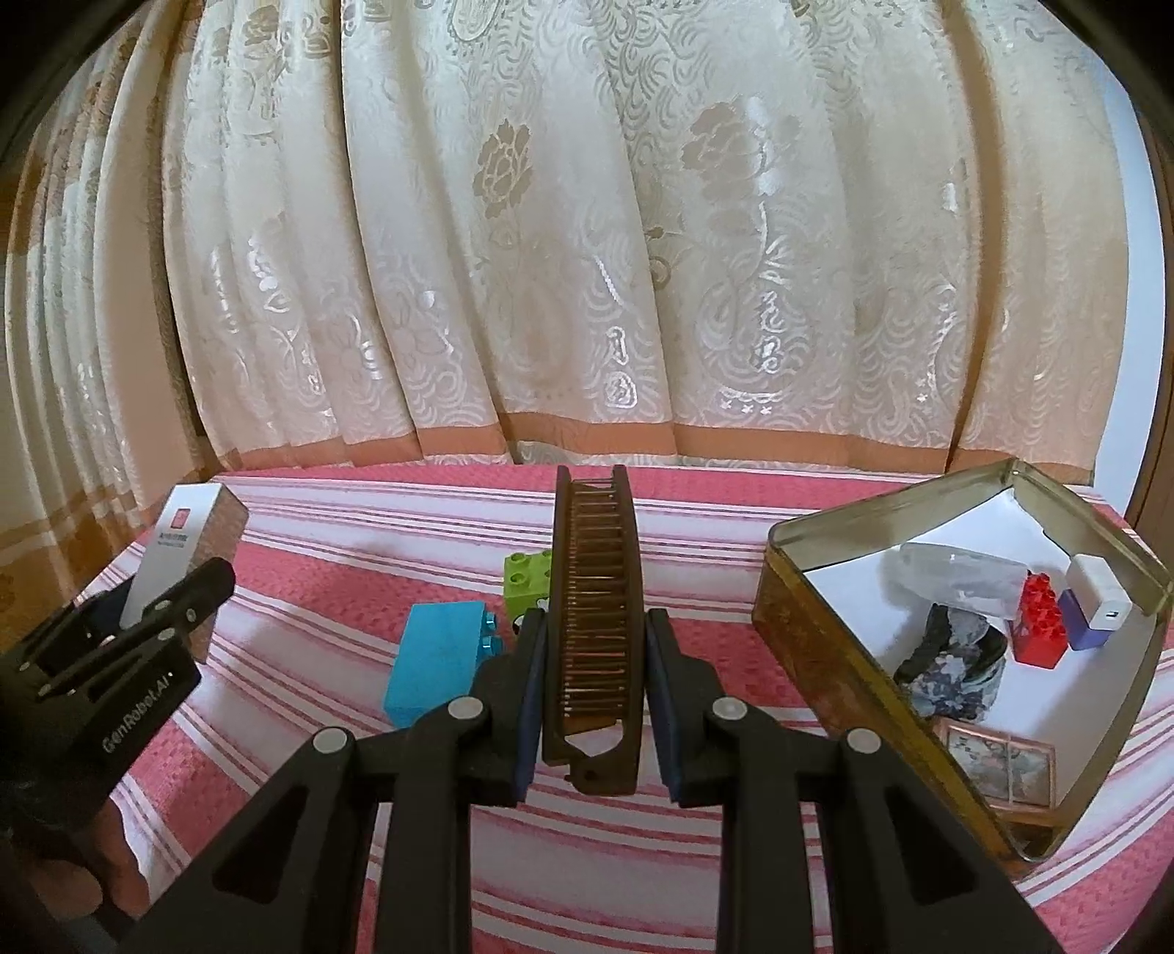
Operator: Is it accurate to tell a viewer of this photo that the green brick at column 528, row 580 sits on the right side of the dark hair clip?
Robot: no
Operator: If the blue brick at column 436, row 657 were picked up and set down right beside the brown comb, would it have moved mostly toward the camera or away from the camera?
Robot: toward the camera
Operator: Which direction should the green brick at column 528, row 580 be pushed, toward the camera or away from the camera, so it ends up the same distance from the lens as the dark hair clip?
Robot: toward the camera
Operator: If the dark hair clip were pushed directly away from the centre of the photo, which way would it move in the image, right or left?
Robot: right
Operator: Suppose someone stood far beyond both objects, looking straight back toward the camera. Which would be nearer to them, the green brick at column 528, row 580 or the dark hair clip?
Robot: the green brick
